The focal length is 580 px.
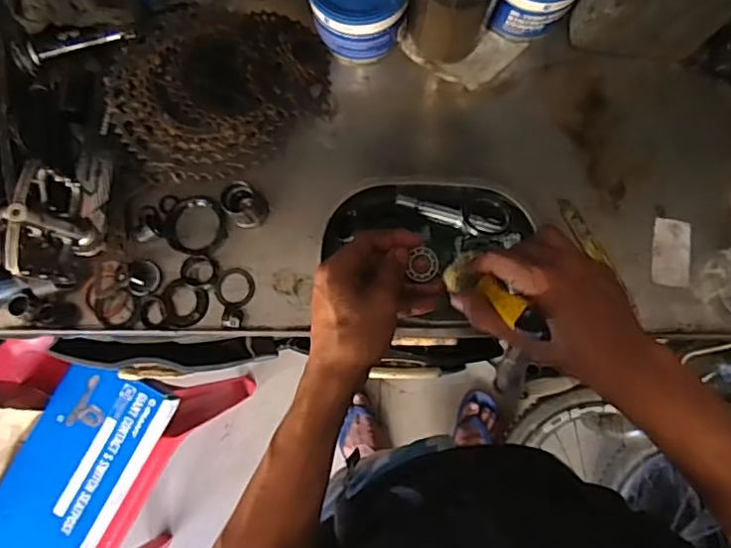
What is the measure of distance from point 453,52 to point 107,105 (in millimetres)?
359

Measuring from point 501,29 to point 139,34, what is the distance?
1.261ft

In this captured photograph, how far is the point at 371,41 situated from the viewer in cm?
56.1

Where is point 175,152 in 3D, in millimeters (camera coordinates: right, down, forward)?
(-192, -125, 576)

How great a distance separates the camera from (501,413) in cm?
132.0

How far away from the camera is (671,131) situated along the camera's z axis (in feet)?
1.918

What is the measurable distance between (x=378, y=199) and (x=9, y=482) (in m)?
0.772

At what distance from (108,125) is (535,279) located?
44.4cm

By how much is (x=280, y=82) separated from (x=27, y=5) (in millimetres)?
265

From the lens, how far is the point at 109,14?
1.860 ft

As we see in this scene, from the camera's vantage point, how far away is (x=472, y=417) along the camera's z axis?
1349 millimetres

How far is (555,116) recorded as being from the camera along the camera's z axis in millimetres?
597

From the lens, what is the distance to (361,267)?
0.469m

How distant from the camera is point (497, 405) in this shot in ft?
4.367

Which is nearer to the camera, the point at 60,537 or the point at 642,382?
the point at 642,382

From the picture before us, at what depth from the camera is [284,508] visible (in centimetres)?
40.3

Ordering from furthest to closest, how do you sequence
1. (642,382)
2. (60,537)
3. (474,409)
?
(474,409) > (60,537) > (642,382)

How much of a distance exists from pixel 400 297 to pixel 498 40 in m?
0.319

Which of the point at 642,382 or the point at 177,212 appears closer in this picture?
the point at 642,382

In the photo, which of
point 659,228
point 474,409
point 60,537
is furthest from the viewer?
point 474,409

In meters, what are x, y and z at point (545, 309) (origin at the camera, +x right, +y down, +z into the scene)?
(0.131, 0.025, 0.421)

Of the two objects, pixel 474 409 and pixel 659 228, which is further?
pixel 474 409

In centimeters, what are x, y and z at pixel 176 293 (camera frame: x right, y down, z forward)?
(-18.8, 1.8, 57.8)
